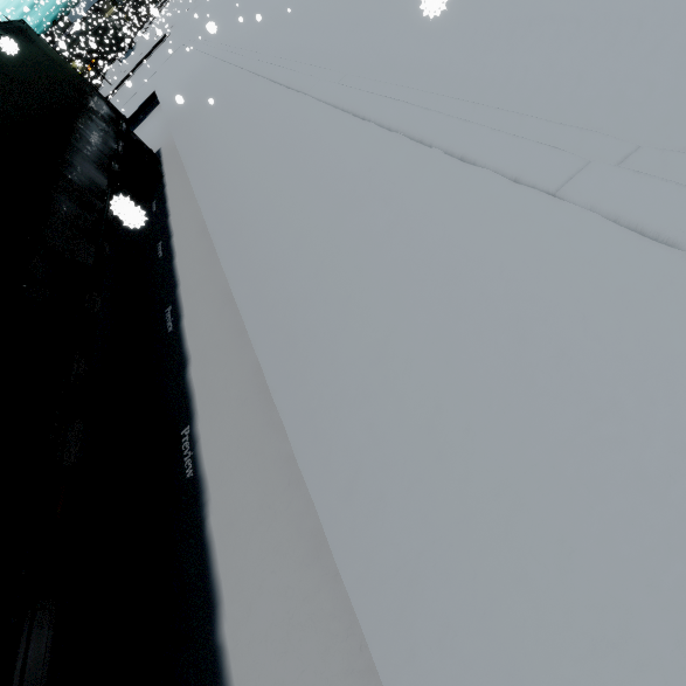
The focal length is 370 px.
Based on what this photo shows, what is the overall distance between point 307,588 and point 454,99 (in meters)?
4.78

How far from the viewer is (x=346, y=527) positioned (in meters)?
2.21

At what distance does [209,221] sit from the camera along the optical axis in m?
5.61

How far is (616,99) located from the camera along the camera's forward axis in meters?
2.92

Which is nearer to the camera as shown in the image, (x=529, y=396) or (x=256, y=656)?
(x=529, y=396)

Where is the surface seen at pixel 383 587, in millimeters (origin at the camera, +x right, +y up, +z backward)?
(210, -1252, -1944)

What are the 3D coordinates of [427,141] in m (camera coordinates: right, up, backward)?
(0.81, 1.93, -3.54)

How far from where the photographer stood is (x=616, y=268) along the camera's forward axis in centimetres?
205

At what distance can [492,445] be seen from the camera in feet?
6.48

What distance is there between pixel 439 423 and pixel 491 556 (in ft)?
2.27

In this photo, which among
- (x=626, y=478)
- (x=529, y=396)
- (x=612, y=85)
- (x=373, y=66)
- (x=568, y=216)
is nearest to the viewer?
(x=626, y=478)

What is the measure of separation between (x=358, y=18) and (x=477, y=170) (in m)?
6.66

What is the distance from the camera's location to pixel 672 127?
2.56m

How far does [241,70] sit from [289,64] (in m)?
2.17

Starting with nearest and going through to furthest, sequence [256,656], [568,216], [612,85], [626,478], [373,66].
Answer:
[626,478]
[568,216]
[256,656]
[612,85]
[373,66]

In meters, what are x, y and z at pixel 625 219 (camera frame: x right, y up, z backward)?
(1.63, 0.72, -2.13)

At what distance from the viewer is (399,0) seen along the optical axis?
6.58 m

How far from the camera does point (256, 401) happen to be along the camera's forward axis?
3.85m

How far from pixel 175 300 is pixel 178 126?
691 centimetres

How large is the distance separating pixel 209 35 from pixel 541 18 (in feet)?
64.2

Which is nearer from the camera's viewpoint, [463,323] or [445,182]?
[463,323]

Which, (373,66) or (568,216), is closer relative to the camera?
(568,216)

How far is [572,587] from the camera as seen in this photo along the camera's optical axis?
1.56 metres
